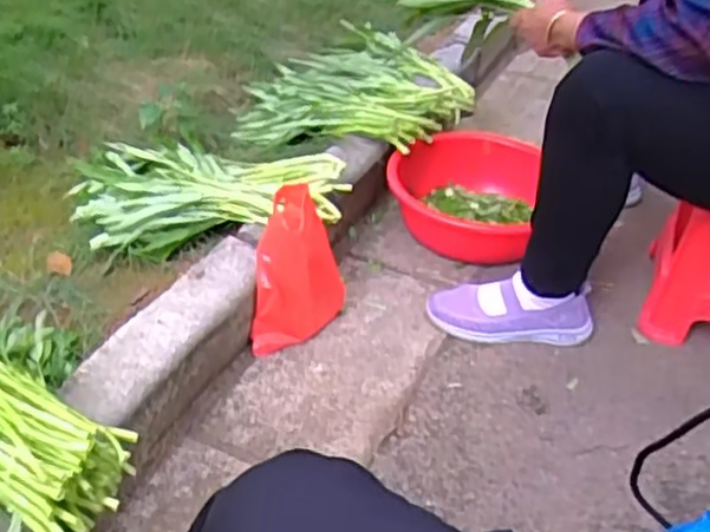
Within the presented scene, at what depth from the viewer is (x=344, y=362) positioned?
1.25 meters

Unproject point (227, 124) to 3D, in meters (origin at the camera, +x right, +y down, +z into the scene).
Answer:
(-0.292, -0.322, 1.802)

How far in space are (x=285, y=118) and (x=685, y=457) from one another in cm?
101.1

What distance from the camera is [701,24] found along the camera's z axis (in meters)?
0.97

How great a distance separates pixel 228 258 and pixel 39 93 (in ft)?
2.83

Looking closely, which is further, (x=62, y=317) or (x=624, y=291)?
(x=624, y=291)

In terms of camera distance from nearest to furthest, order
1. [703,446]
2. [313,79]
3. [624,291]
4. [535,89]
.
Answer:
[703,446]
[624,291]
[313,79]
[535,89]

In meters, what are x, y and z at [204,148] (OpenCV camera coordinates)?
(-0.318, -0.250, 1.670)

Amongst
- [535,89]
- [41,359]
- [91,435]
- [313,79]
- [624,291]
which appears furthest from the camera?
[535,89]

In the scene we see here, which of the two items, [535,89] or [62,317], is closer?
[62,317]

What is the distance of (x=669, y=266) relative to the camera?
1325 mm

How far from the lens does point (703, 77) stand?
1.01 m

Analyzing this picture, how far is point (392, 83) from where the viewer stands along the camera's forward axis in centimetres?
183.6

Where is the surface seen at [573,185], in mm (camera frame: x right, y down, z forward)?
(288, -107, 1089)

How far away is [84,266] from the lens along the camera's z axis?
128.6 cm

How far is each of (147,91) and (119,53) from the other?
0.24m

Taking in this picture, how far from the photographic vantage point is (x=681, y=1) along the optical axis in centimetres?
98.6

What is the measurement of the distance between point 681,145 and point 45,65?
1493mm

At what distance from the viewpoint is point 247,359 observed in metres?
1.23

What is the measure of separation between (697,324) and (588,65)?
0.50 m

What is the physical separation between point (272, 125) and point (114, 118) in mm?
333

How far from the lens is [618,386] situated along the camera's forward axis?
1.21m

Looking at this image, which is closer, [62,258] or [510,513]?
[510,513]
